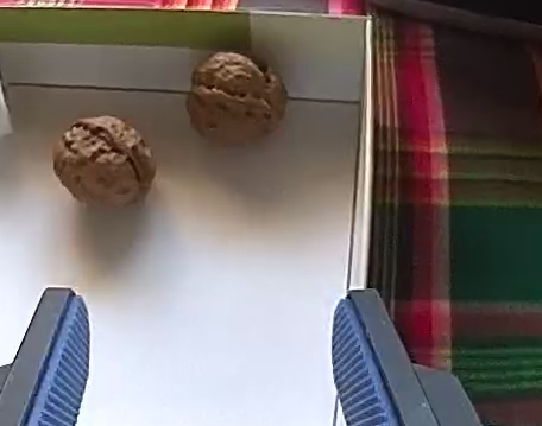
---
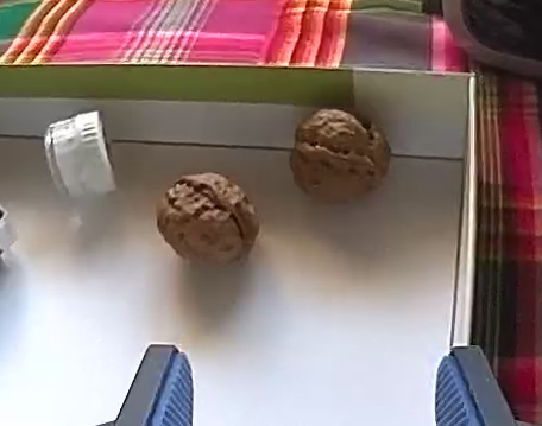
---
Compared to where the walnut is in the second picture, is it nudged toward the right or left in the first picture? Left.
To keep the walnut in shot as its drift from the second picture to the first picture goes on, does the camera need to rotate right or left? Left.
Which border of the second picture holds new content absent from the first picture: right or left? Left.
